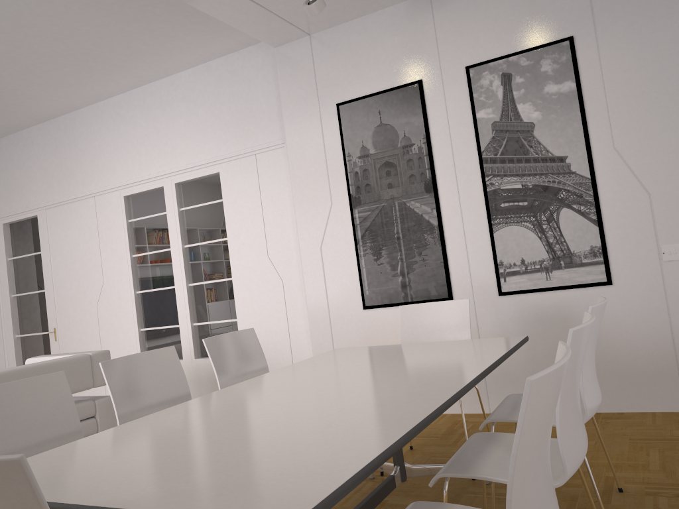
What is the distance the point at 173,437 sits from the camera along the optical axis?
6.32 ft

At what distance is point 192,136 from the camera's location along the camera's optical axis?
6.04 meters

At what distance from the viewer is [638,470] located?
299cm

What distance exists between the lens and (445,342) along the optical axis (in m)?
3.38

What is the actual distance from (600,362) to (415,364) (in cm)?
202

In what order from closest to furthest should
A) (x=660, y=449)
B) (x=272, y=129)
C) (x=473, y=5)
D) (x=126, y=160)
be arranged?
(x=660, y=449) < (x=473, y=5) < (x=272, y=129) < (x=126, y=160)

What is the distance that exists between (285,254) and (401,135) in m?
1.59

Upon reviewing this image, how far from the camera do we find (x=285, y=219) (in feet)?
18.1

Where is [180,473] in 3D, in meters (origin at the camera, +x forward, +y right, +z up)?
(1.51, -0.41, -0.60)

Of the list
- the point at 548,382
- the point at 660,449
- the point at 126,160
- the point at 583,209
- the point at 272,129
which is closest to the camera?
the point at 548,382

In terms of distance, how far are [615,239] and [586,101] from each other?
99cm

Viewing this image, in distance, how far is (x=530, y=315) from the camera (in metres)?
4.33

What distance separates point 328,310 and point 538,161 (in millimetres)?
2123

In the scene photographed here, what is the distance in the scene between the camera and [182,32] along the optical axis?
205 inches

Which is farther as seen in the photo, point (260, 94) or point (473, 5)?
point (260, 94)

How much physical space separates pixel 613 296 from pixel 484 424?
201cm

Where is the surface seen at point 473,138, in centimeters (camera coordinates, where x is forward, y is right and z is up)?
(452, 103, 79)

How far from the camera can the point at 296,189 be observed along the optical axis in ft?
17.3

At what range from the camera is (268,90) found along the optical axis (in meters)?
5.59

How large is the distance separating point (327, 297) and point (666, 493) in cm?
300

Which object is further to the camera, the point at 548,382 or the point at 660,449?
the point at 660,449

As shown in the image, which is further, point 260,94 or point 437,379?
point 260,94

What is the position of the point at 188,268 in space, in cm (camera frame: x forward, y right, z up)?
(614, -157, -27)
